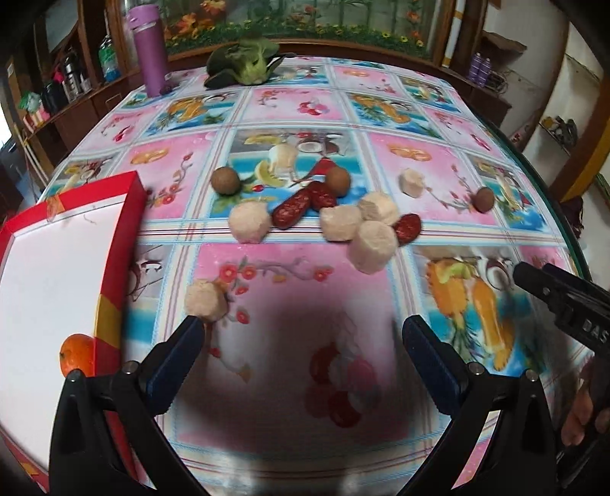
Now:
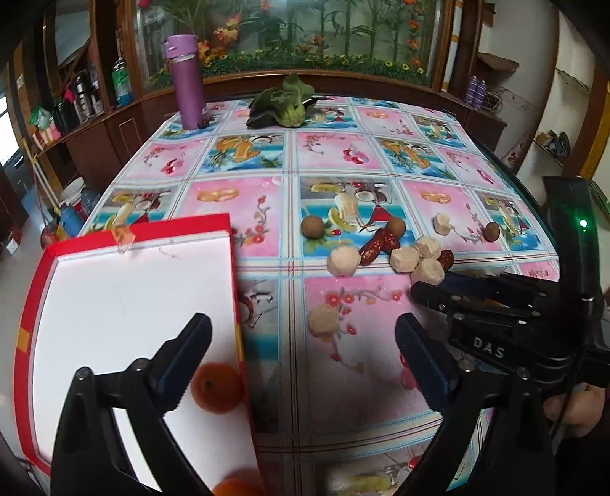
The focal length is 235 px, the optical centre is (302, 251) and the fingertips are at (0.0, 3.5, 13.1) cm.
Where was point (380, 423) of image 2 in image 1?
[265, 454]
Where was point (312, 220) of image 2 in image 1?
[222, 171]
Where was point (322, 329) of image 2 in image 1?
[193, 311]
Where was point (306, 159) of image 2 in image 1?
[253, 113]
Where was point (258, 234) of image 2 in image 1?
[170, 194]
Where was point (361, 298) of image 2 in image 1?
[267, 273]
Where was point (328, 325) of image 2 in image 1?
[200, 306]
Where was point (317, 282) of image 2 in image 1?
[215, 249]
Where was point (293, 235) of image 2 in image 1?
[206, 193]
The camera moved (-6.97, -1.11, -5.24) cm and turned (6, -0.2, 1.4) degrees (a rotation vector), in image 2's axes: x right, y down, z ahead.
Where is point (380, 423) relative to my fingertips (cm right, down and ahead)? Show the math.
In image 1: (265, 454)
Lens distortion: too large to triangulate
Depth by eye ≈ 12.5 cm
Right of the camera ≈ 5.5 cm
Down from the camera ≈ 12.0 cm
From the fingertips = (right, down, depth) - fingertips = (5.5, 12.0, 12.5) - (0.0, 3.5, 13.1) = (5.5, 8.5, -0.6) cm
Between the fingers? no
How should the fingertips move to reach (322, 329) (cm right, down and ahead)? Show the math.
In image 1: (193, 311)
Lens distortion: large, but it has little effect on this depth
With the camera's turn undone = (193, 311) rotated by (-6, 0.2, -1.4) degrees = (192, 341)
Parallax in x = 192 - 322 = -130 px
Pixels from centre = 192 - 302 = -110 px
Depth = (focal length * move right - pixels from centre * move ahead) / parallax = (235 * (-6.97) - (-110) * (-5.24)) / (-130) = (-1637.95 - 576.4) / (-130) = -2214.35 / (-130) = 17.0 cm
Right of the camera ≈ 1.5 cm
Down from the camera ≈ 5.9 cm
From the fingertips = (right, down, depth) - fingertips = (1.5, 5.9, 17.0) - (0.0, 3.5, 13.1) = (1.5, 2.4, 3.9) cm
Between the fingers? no
